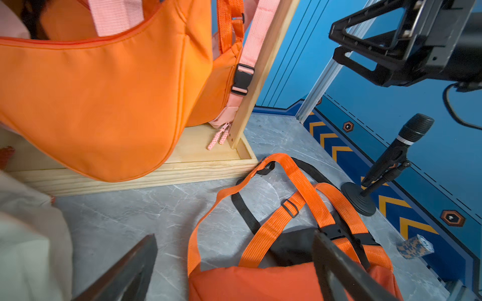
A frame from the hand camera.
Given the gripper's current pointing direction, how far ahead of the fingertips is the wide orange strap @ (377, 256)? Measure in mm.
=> 155 mm
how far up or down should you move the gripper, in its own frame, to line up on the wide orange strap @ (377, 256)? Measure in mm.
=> 261 mm down
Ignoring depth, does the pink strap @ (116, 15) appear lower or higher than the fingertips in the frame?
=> higher
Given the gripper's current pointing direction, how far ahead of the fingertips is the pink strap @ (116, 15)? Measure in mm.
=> 191 mm
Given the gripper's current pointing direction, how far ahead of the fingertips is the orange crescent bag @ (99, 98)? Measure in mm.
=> 139 mm
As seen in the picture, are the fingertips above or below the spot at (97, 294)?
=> above
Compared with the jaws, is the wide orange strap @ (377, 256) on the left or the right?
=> right
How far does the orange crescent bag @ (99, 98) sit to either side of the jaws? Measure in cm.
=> 16.0 cm left
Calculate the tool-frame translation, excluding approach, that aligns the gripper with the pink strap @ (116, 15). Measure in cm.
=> 14.7 cm left, 13.1 cm up
